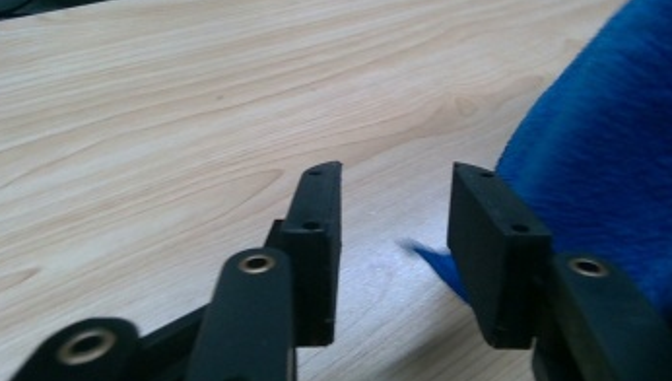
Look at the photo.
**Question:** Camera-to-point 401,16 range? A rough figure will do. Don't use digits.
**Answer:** Eleven inches

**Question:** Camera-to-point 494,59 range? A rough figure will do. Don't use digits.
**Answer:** Ten inches

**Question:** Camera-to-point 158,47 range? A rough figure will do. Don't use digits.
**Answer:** Ten inches

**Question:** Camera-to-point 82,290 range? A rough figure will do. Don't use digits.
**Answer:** Six inches

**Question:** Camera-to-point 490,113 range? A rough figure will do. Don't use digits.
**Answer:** Nine inches

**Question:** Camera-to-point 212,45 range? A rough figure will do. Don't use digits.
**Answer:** Ten inches

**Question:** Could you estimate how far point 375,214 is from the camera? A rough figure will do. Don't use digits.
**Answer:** Seven inches

